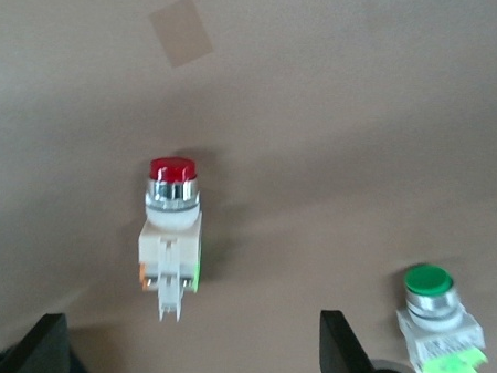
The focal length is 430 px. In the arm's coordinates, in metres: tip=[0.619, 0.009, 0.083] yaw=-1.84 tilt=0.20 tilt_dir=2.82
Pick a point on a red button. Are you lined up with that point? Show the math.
Red button: at (169, 168)
Where the gripper would land: (204, 248)
Error right in the picture: about -0.017 m
Error up in the picture: about 0.041 m
Picture right, in the arm's axes = (cos(yaw), sin(yaw)) = (cos(-1.84), sin(-1.84)) = (-0.266, -0.964)
Picture up, in the arm's axes = (-sin(yaw), cos(yaw)) = (0.964, -0.266)
Move = error right * picture right + error up * picture up = -0.017 * (-0.266, -0.964) + 0.041 * (0.964, -0.266) = (0.044, 0.005) m
Target = tip + move = (0.619, 0.009) + (0.044, 0.005) = (0.663, 0.014) m
Length of the move = sqrt(0.044^2 + 0.005^2) = 0.044 m
Lined up (within 0.02 m)? 0.044 >= 0.02, so no
